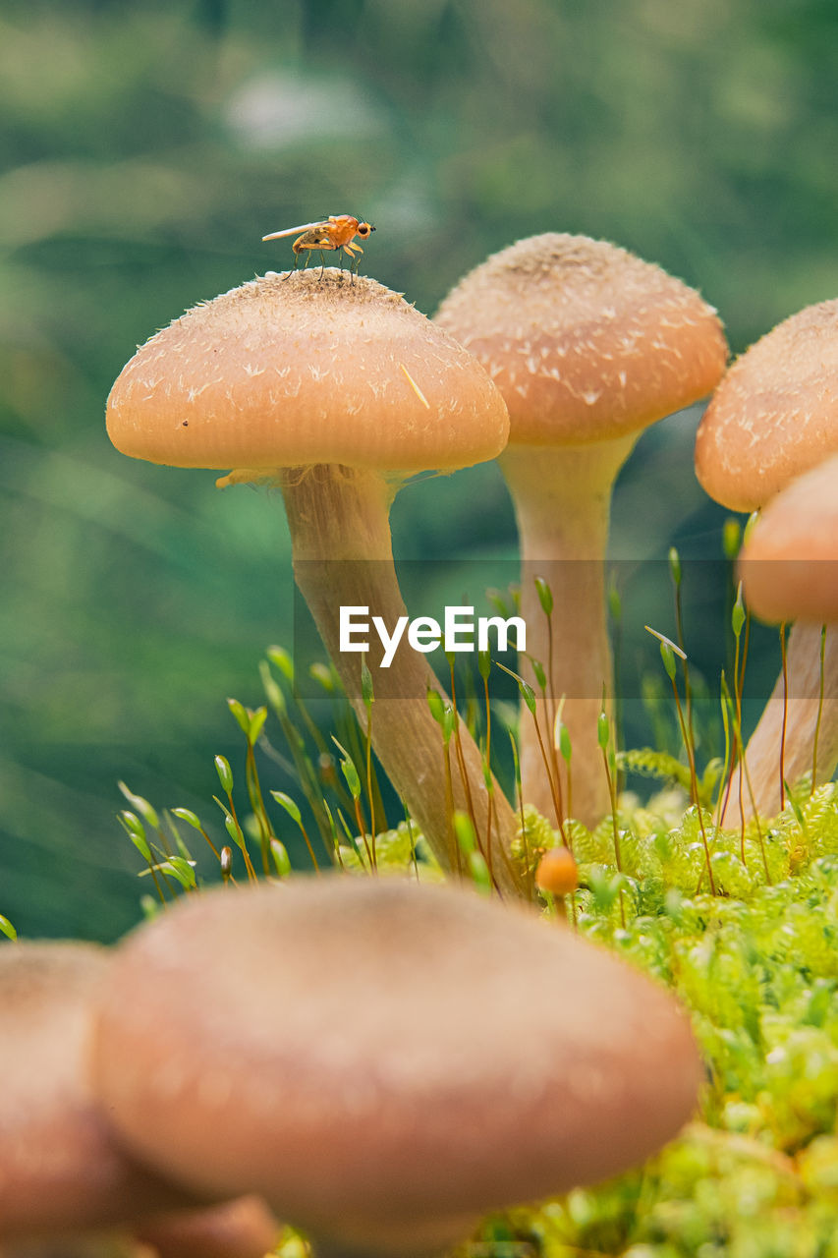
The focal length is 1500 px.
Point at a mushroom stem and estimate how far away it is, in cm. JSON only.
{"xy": [402, 687], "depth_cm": 7.5}
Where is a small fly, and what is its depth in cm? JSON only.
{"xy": [327, 239], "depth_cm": 7.4}
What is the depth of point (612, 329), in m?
0.077
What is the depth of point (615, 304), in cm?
7.8
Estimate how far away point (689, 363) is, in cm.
7.7
